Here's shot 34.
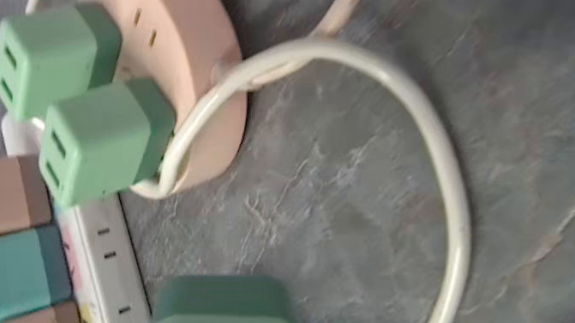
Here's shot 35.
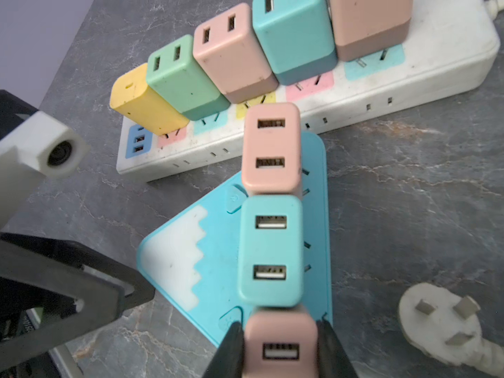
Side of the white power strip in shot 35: right.
